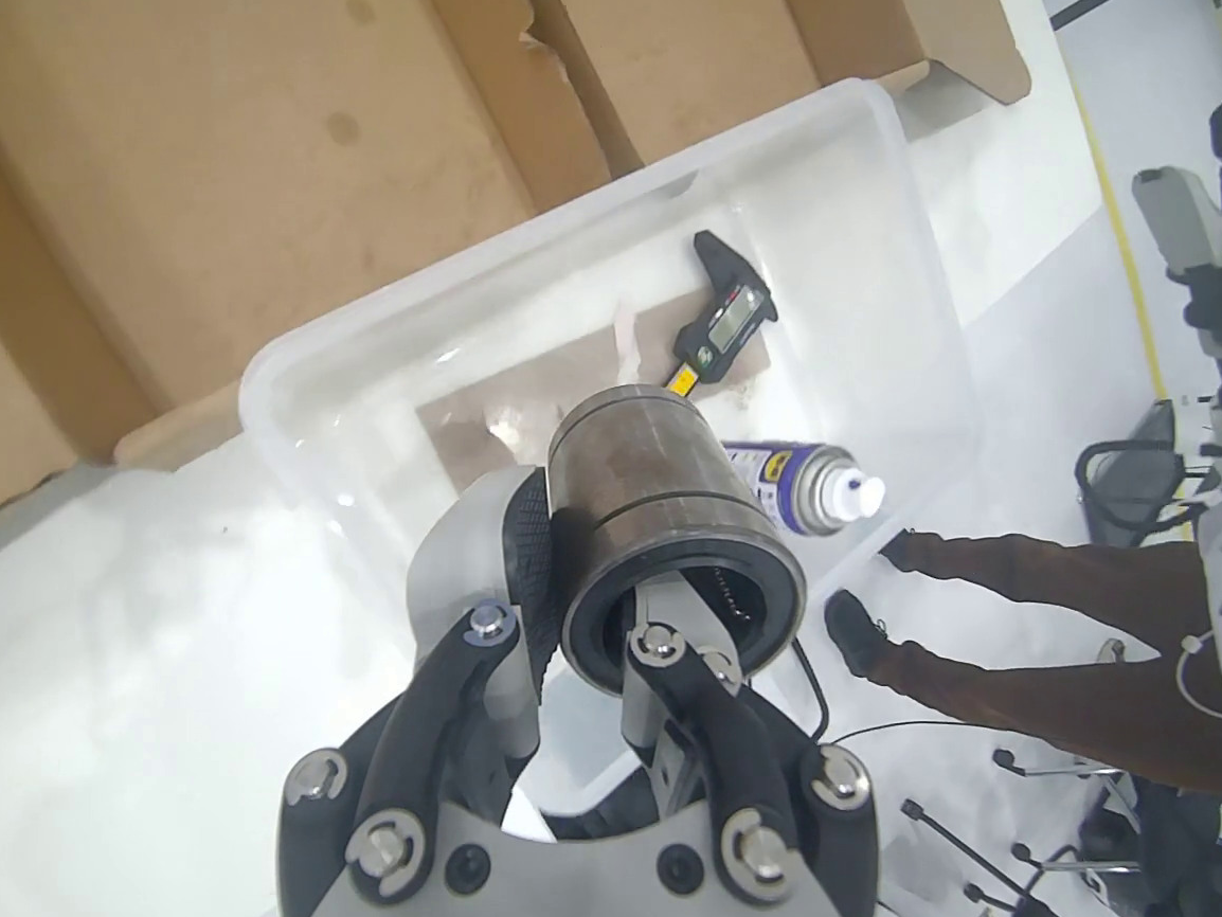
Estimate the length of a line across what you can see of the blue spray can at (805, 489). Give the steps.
Real span ≈ 4.2 cm
Edges: (805, 443), (805, 536)
Span in the image = 536 − 443 = 93 px
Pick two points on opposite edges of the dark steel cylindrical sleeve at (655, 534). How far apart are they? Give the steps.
Real span ≈ 5.1 cm
Edges: (553, 551), (769, 516)
Span in the image = √((769 − 553)² + (551 − 516)²) = 219 px
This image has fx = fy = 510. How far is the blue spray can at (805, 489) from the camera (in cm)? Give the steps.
Depth = focal length × real span / span in the image = 510 × 4.2 / 93 = 23.0 cm
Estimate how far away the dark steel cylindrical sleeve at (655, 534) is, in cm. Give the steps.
Depth = focal length × real span / span in the image = 510 × 5.1 / 219 = 11.9 cm
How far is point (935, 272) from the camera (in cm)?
23.6
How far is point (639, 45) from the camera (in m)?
0.271
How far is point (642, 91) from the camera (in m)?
0.275
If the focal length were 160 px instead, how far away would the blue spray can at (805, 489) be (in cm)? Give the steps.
Depth = focal length × real span / span in the image = 160 × 4.2 / 93 = 7.2 cm
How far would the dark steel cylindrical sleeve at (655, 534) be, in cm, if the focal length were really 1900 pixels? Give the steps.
Depth = focal length × real span / span in the image = 1900 × 5.1 / 219 = 44.2 cm
